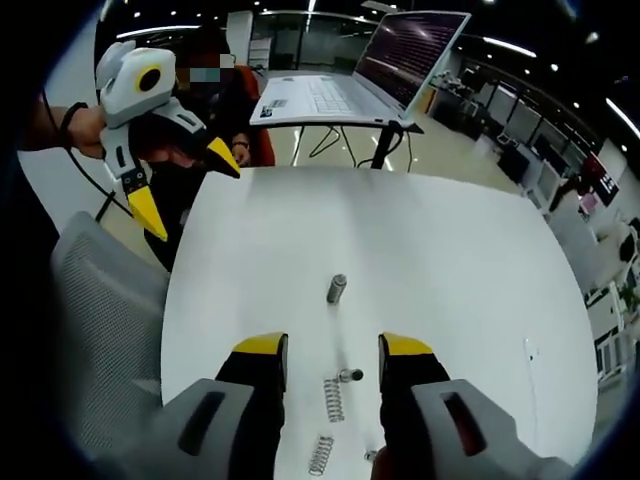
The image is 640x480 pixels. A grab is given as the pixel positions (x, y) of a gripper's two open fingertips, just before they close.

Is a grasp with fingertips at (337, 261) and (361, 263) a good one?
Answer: No

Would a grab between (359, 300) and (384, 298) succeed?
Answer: No

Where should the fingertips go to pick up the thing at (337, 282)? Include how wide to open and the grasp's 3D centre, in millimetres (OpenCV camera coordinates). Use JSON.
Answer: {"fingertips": [[313, 286], [357, 298]], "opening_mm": 52, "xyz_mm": [8, 55, 236]}

